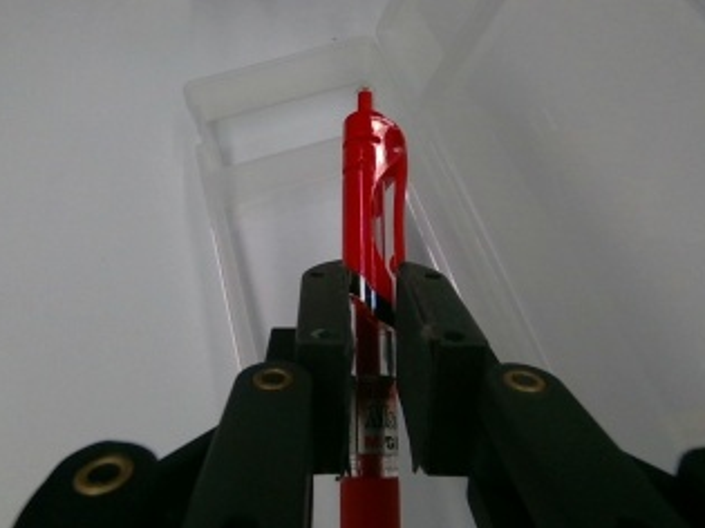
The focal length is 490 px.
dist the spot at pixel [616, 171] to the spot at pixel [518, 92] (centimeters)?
4.7
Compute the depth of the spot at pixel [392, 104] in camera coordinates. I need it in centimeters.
19.0
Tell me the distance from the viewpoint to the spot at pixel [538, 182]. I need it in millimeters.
173
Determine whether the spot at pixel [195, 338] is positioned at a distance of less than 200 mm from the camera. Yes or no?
Yes.
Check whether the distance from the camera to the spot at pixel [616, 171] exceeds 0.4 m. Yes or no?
No.
